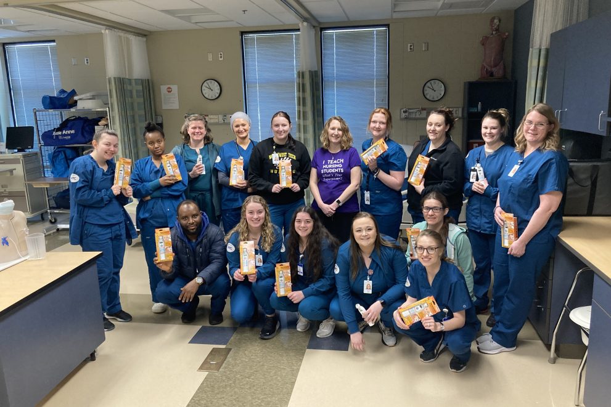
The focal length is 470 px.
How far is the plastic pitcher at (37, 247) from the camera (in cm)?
277.5
